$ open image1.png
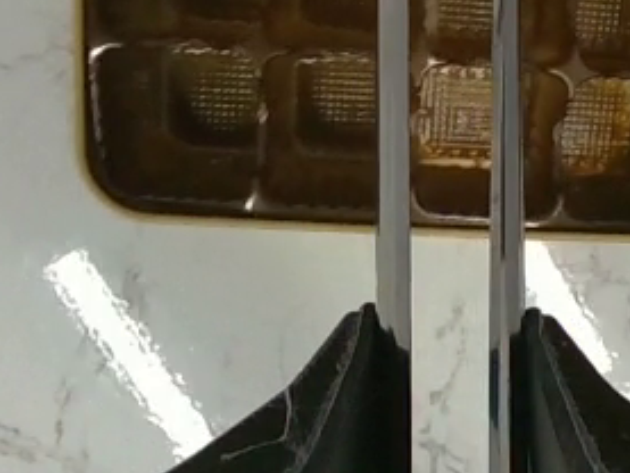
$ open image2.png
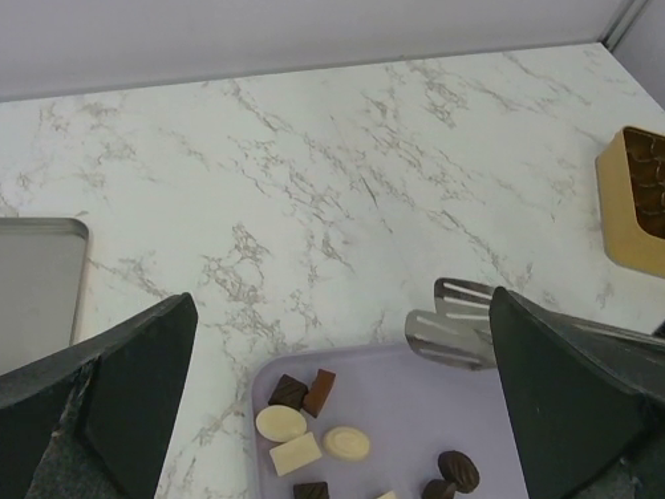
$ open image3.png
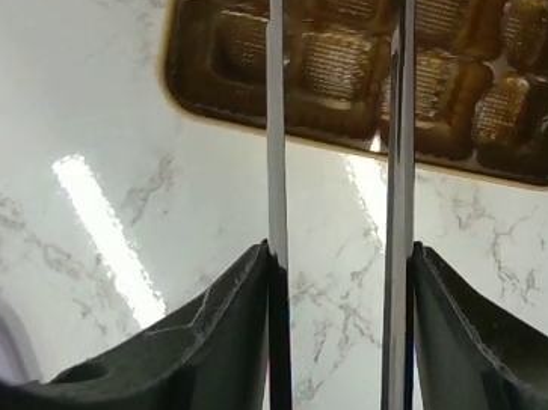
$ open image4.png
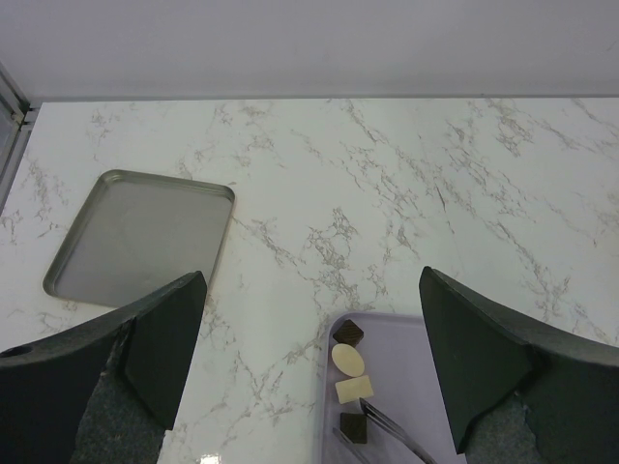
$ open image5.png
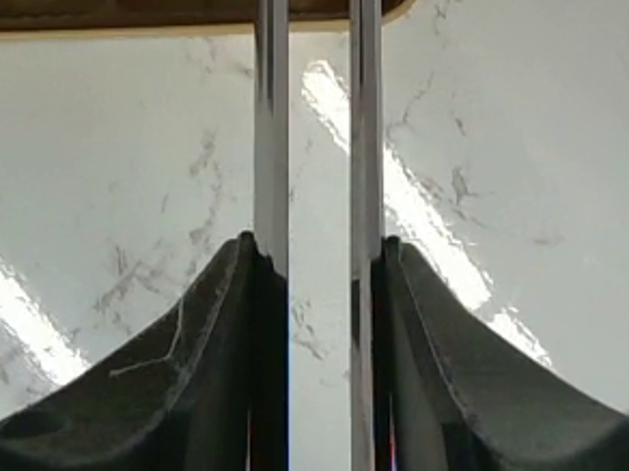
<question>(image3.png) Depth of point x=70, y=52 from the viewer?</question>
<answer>282 mm</answer>
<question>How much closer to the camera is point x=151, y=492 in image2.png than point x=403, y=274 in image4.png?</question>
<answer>359 mm</answer>
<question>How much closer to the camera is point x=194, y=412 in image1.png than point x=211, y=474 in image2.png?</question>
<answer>79 mm</answer>
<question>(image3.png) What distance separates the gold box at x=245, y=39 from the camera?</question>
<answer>272 mm</answer>
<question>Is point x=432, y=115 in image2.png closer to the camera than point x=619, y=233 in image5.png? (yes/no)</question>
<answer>no</answer>
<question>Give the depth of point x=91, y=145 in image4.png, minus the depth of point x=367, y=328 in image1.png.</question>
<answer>408 mm</answer>
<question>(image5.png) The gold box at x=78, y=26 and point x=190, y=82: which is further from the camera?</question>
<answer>point x=190, y=82</answer>
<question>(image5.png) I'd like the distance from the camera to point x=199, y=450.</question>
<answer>85 mm</answer>
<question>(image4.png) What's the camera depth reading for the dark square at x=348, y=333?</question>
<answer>416 mm</answer>
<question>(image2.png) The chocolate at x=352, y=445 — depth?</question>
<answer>418 mm</answer>
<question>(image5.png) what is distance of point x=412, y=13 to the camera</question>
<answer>293 mm</answer>
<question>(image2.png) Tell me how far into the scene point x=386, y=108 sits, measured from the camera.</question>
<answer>666 mm</answer>
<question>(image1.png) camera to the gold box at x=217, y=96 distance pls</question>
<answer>254 mm</answer>
